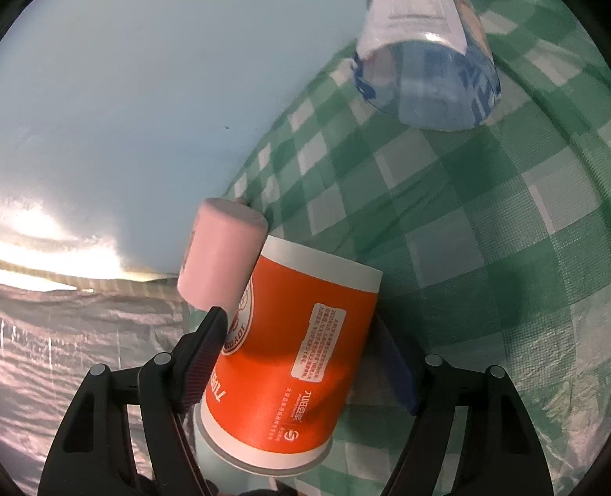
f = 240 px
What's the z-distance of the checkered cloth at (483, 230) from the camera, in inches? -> 3.2 inches
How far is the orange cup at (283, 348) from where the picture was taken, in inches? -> 3.3 inches
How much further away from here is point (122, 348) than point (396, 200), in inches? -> 15.1 inches
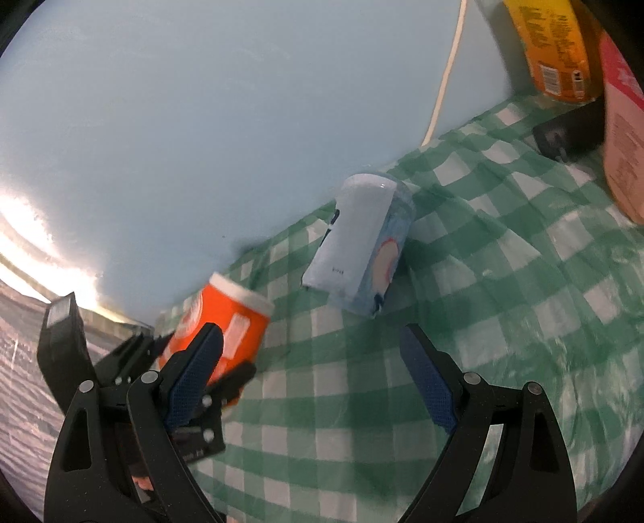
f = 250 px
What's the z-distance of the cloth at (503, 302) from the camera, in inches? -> 5.2 inches
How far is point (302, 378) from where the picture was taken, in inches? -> 8.5 inches
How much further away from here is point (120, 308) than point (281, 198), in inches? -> 9.5 inches
